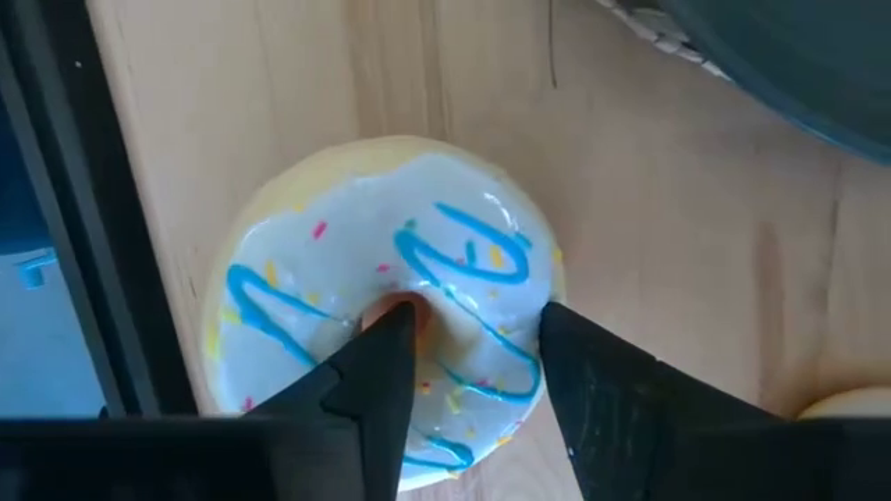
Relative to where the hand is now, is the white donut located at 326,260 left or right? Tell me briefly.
Relative to the end effector, the white donut located at 326,260 falls on the left.
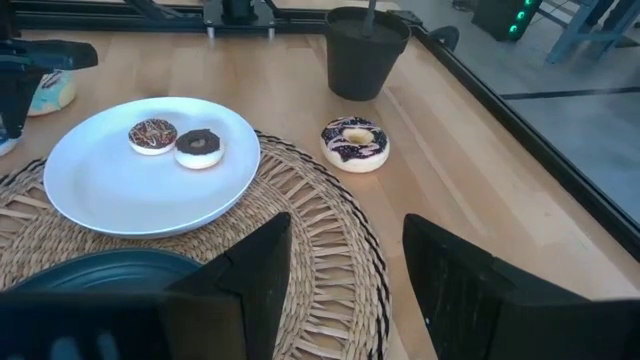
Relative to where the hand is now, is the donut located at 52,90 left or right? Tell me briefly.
Relative to the end effector, the donut located at 52,90 falls on the left.
